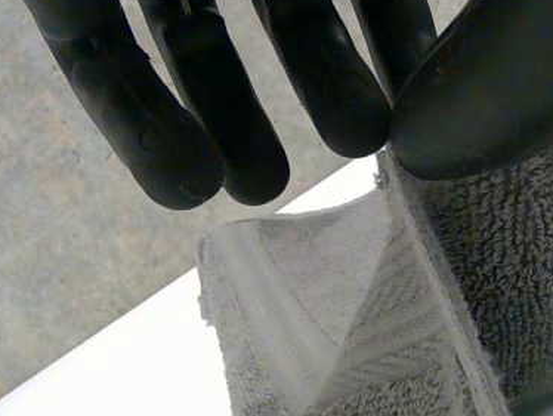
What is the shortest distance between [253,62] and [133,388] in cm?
37.1

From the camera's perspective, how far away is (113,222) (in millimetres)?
642

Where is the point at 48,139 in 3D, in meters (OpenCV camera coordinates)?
(-0.230, -0.069, 0.620)

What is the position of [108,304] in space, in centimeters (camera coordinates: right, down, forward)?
(-17.9, 10.4, 64.9)

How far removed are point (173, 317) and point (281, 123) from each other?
25.4 centimetres

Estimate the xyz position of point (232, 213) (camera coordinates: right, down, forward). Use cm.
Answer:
(-4.7, 0.7, 66.5)

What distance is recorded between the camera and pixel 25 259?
2.061 ft

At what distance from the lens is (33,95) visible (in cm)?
61.3

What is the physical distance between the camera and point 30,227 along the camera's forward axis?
62.6 centimetres

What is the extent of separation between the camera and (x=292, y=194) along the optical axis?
0.679 metres

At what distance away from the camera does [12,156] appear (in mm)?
615

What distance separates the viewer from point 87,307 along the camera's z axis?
0.646m

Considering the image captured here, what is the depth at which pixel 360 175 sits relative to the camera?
619 mm

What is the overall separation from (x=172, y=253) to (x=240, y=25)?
10.32 inches

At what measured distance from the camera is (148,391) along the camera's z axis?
1.406 feet

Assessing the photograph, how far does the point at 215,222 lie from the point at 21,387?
0.258 m
